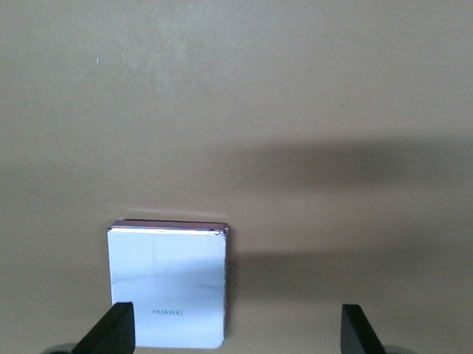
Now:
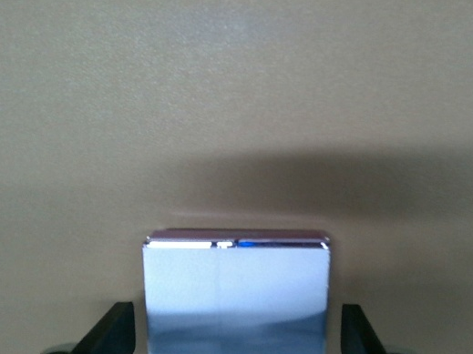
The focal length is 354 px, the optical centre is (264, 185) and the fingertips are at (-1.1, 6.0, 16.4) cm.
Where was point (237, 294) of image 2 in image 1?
[166, 262]
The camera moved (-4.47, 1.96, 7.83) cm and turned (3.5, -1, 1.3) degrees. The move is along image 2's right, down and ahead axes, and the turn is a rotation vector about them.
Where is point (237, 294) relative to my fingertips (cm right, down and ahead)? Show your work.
In image 1: (166, 262)
Lens distortion: small
Corrected for the turn = (166, 262) rotated by (-3.5, 1, -1.3) degrees = (173, 287)
Disparity in x = 173 - 237 = -64 px
Pixels from centre = 173 - 264 = -91 px
Depth = (focal length · move right - pixels from centre · move ahead) / disparity = (354 · (-4.47) - (-91) · 7.83) / (-64) = (-1582.38 - (-712.53)) / (-64) = -869.85 / (-64) = 13.6 cm
Right of the camera = (x - centre x) · depth / focal length = (237 - 264) · 13.6 / 354 = -1.0 cm
Down from the camera = (y - centre y) · depth / focal length = (294 - 185) · 13.6 / 354 = 4.2 cm
From the fingertips = (right, down, depth) - fingertips = (-1.0, 4.2, 13.6) - (-1.1, 6.0, 16.4) = (0.1, -1.8, -2.8) cm
If I closed now, would that point be between the fingertips? no
